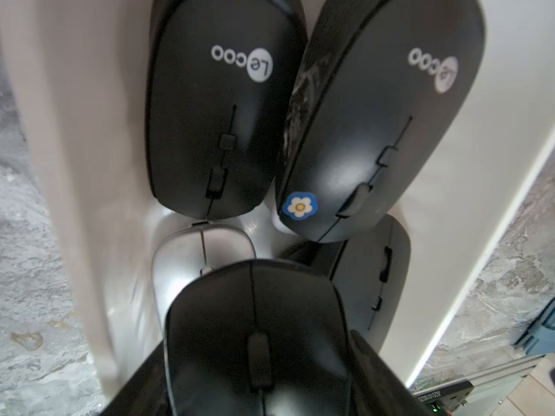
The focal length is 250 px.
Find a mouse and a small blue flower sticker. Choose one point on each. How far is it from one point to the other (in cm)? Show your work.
Mouse: pixel (392, 57), depth ≈ 6.8 cm
Small blue flower sticker: pixel (301, 204), depth ≈ 9.2 cm
Gap across the image ≈ 4.3 cm
Depth gap = 9.2 − 6.8 = 2.4 cm
Total distance = √(gap across the image² + depth gap²) = √(4.3² + 2.4²) = 4.9 cm
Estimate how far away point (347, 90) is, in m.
0.070
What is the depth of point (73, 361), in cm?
15.6
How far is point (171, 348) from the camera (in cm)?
6.9
